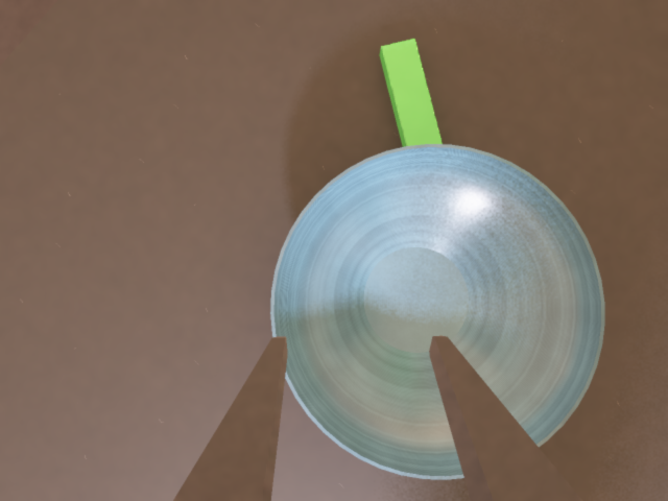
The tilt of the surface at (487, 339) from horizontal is 32 degrees.
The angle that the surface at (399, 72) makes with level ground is 0 degrees.
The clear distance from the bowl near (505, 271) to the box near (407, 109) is 1.4 inches.
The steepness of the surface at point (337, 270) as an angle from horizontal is 33 degrees.
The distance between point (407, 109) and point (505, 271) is 6.9 inches.
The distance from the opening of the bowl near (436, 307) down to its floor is 2.7 inches.
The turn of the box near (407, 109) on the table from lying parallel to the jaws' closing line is 77 degrees.
